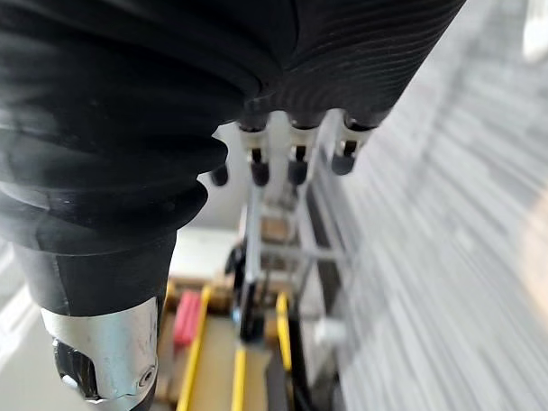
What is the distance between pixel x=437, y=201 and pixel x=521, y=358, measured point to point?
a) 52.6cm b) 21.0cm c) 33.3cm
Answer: a
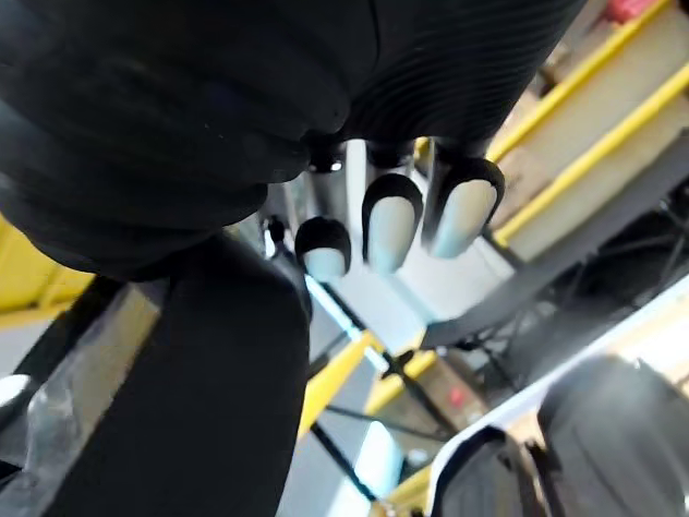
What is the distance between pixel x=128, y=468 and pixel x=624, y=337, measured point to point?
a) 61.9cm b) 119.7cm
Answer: a
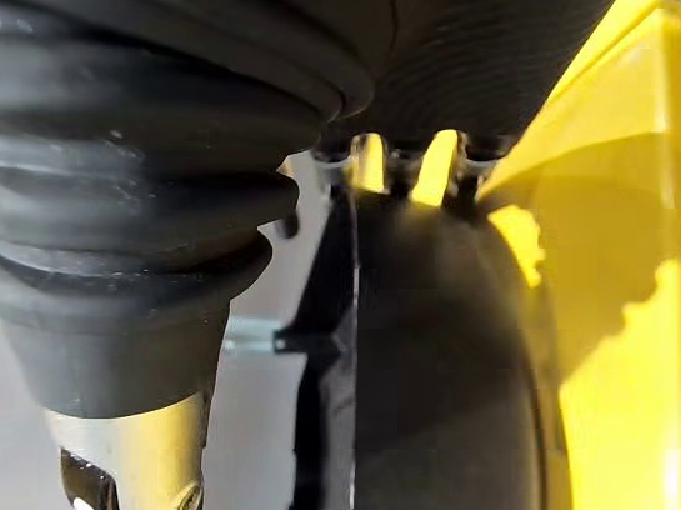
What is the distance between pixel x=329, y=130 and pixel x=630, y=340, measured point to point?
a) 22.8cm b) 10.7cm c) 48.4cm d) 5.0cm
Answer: b
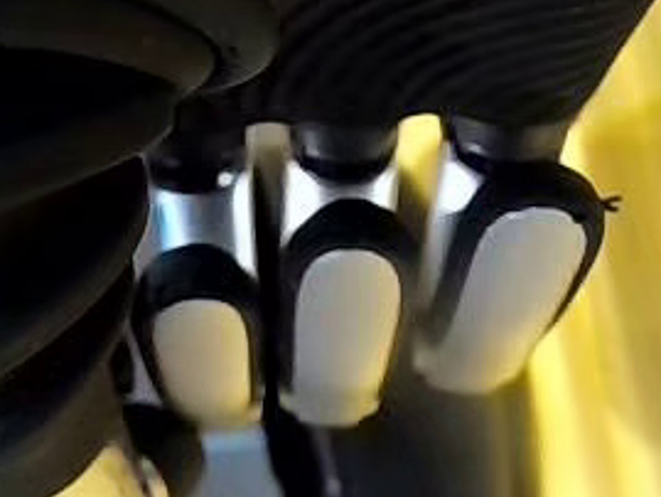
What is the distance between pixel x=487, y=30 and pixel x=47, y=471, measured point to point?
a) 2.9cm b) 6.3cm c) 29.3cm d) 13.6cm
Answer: b
